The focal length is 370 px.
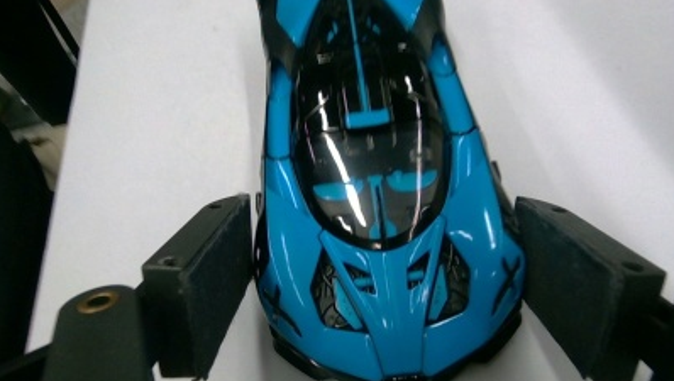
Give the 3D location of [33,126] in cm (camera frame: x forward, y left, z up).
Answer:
(113.7, 93.3, 19.8)

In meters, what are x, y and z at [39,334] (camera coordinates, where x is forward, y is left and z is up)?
(0.102, 0.081, -0.039)

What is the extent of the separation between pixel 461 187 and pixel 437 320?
0.030 metres

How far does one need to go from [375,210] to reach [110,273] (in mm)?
98

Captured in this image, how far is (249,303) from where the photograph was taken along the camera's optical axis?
10.0 cm

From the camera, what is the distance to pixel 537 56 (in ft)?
0.486

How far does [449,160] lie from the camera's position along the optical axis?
8.5 centimetres

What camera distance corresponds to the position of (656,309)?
2.35 inches

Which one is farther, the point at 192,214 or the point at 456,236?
the point at 192,214

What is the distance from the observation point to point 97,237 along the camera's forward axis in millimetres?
132

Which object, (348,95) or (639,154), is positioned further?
(639,154)

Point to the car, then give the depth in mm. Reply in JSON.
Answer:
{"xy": [375, 197], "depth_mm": 82}

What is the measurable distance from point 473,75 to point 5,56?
444mm

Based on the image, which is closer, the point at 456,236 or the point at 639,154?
the point at 456,236

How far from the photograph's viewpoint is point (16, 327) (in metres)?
0.189

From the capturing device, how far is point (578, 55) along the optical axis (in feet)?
0.479

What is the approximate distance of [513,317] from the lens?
0.081 meters

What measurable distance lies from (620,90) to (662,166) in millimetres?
34
